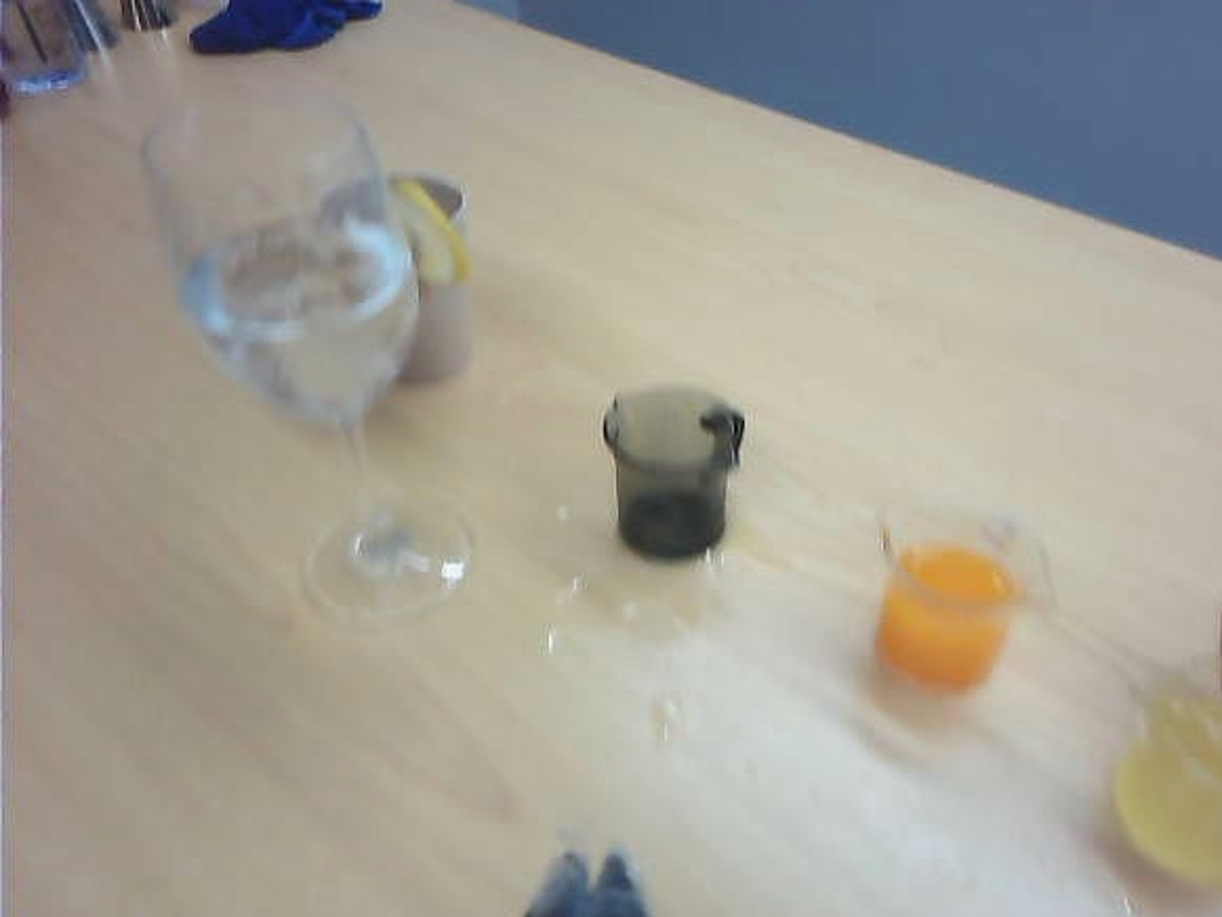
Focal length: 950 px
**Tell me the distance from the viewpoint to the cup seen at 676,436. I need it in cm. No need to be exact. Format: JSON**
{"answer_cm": 44}

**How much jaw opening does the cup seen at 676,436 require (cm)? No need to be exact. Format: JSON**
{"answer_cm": 5}

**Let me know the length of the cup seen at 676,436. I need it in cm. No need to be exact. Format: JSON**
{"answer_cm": 8}

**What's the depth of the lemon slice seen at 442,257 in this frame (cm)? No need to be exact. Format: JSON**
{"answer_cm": 45}

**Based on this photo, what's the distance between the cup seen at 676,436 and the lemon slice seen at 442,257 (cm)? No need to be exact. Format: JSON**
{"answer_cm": 14}

